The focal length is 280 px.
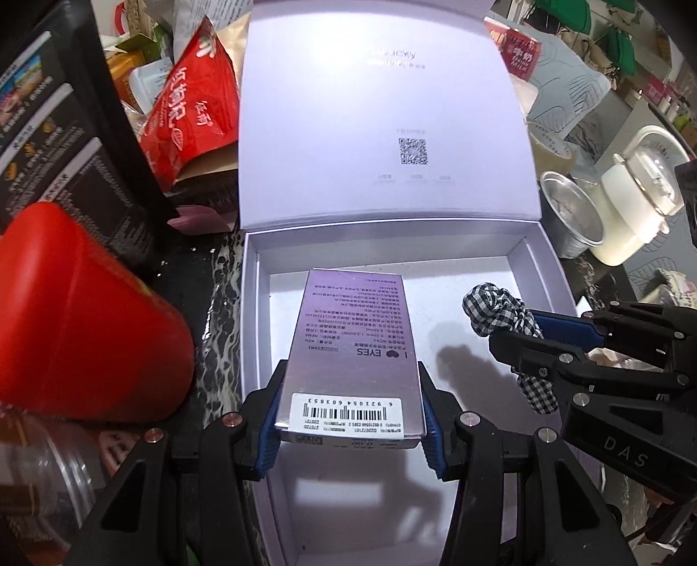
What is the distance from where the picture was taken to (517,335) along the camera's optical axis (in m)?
0.11

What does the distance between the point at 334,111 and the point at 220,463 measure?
0.19m

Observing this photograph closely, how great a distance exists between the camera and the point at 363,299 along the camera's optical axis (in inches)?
4.81

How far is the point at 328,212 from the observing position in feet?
0.52

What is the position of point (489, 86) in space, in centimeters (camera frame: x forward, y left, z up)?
(15.9, -11.4, 16.1)

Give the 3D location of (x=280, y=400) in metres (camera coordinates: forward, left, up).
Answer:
(0.082, 0.022, -0.039)

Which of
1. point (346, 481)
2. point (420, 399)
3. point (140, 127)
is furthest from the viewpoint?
point (140, 127)

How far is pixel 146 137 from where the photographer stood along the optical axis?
0.17 m

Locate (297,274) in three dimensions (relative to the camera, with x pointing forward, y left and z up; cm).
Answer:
(20.4, 3.8, 0.6)

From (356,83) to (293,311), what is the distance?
0.548 ft

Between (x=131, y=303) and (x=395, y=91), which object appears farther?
(x=395, y=91)

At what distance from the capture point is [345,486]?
0.468ft

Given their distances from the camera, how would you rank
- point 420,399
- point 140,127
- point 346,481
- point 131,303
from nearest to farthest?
point 420,399 → point 131,303 → point 346,481 → point 140,127

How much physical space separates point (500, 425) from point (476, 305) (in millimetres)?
110

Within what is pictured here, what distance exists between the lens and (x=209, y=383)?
0.17 meters

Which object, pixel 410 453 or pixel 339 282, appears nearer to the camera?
pixel 339 282

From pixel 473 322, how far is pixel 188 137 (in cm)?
21.5

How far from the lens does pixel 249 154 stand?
14.9 centimetres

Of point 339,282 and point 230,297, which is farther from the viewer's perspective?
point 230,297

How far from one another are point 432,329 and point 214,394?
0.17 metres

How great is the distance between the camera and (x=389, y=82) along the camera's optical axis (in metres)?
0.15

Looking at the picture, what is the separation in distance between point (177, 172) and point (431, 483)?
28.5 centimetres

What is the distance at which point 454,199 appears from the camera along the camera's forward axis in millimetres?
166
